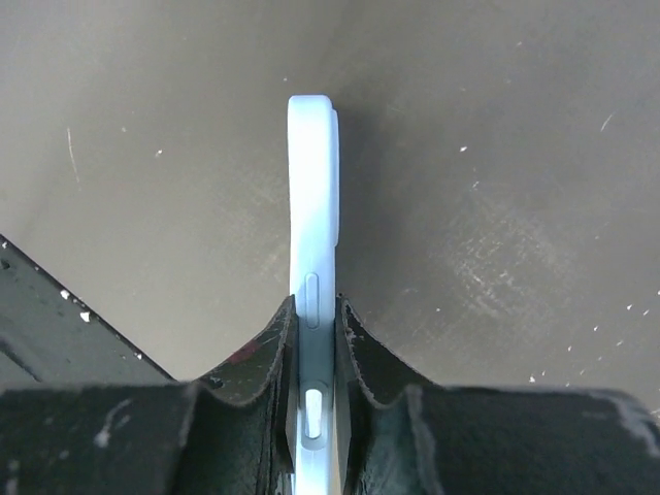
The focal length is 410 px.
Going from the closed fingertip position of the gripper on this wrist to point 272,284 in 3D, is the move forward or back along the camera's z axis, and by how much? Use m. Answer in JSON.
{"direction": "forward", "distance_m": 0.053}

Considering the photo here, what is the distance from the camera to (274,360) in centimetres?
8.9

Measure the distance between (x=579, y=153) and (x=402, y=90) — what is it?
2.98 inches

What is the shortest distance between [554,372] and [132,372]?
0.22m

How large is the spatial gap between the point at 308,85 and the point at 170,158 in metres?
0.08

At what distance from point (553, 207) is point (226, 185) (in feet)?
0.48

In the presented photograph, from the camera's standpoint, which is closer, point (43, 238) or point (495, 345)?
point (495, 345)

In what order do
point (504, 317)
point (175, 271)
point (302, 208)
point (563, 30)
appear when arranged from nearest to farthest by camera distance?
point (302, 208) < point (563, 30) < point (504, 317) < point (175, 271)

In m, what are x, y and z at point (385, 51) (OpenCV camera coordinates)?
(0.023, -0.083, 0.166)

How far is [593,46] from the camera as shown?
15.1 centimetres

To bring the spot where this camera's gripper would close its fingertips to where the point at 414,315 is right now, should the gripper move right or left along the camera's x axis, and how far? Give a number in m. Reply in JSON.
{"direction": "right", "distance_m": 0.044}

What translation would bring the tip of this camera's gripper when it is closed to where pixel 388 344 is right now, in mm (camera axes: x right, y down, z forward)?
(32, 26, 49)

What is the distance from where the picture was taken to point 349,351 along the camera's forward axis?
0.311 ft

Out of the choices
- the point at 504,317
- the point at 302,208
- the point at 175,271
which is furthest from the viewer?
the point at 175,271

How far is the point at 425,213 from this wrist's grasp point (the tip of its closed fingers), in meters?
0.07

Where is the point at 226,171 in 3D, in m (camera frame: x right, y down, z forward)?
(-0.049, -0.038, 0.193)

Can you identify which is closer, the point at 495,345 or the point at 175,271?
the point at 495,345

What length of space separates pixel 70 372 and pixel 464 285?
23.1 centimetres

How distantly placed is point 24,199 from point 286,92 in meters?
0.16

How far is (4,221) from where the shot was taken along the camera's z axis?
226 millimetres

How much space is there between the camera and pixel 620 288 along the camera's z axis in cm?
17.1

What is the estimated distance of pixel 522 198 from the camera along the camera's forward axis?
0.556 feet

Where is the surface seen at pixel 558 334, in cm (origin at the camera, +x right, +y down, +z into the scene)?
(10.3, 3.8, 18.1)

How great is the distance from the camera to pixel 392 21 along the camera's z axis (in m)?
0.16

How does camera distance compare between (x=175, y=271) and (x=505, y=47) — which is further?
(x=175, y=271)

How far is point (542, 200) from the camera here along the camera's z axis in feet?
0.55

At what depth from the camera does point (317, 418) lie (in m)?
0.13
